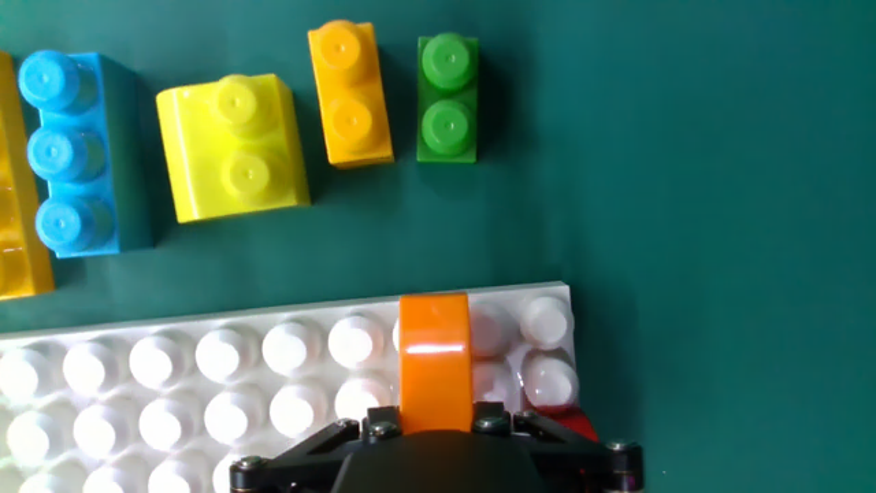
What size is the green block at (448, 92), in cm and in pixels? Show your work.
Physical span ≈ 6.2 cm
Endpoints: (448, 33), (448, 162)
Span in the image = 162 - 33 = 129 px
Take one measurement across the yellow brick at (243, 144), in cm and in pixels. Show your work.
Physical span ≈ 6.3 cm
Endpoints: (167, 158), (298, 135)
Span in the image = √((298 - 167)² + (158 - 135)²) = 133 px
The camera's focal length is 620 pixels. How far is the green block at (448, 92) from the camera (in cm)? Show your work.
Depth = focal length × physical span / span in the image = 620 × 6.2 / 129 = 29.8 cm
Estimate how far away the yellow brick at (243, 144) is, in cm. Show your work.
Depth = focal length × physical span / span in the image = 620 × 6.3 / 133 = 29.4 cm
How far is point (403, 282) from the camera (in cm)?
34.3
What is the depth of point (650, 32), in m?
0.339
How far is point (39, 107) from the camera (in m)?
0.276
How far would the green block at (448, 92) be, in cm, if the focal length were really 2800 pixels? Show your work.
Depth = focal length × physical span / span in the image = 2800 × 6.2 / 129 = 134.6 cm
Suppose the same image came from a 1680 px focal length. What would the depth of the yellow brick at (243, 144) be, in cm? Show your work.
Depth = focal length × physical span / span in the image = 1680 × 6.3 / 133 = 79.6 cm
